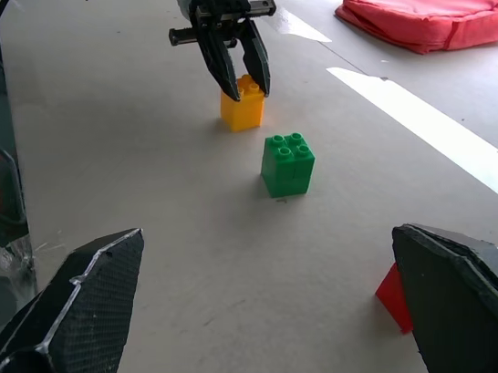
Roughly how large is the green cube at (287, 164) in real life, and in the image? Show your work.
Real span ≈ 4.5 cm
Edge pixels: (284, 137), (292, 194)
Span in the image = √((292 - 284)² + (194 - 137)²) = 58 px
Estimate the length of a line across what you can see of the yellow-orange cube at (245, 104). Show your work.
Real span ≈ 4.4 cm
Edge pixels: (224, 119), (263, 92)
Span in the image = √((263 - 224)² + (119 - 92)²) = 47 px
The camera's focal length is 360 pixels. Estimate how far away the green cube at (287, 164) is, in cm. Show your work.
Distance = focal length · real span / span in the image = 360 · 4.5 / 58 = 27.9 cm
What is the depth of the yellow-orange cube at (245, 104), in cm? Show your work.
Distance = focal length · real span / span in the image = 360 · 4.4 / 47 = 33.7 cm
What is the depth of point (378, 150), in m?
0.323
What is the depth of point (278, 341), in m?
0.203
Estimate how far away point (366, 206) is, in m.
0.276
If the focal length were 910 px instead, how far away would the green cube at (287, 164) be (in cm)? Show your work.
Distance = focal length · real span / span in the image = 910 · 4.5 / 58 = 70.6 cm
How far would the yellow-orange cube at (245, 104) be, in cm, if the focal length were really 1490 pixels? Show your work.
Distance = focal length · real span / span in the image = 1490 · 4.4 / 47 = 139.5 cm
